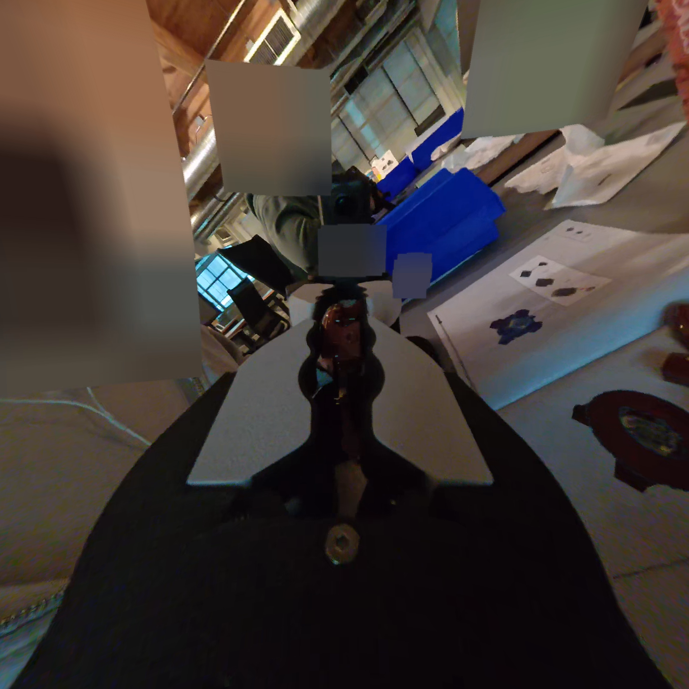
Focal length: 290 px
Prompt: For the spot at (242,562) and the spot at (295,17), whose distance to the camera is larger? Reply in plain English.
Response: It's the spot at (295,17).

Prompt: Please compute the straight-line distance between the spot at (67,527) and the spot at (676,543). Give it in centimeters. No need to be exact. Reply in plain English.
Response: ~27 cm

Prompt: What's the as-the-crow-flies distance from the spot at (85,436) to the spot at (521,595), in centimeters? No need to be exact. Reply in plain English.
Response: Straight line: 23 cm.

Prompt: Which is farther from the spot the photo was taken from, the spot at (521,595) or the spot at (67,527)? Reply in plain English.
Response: The spot at (67,527) is deeper.

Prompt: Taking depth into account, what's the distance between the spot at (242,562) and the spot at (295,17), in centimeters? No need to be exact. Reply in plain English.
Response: My estimate is 497 cm.

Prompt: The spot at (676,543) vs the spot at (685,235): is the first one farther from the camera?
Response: No

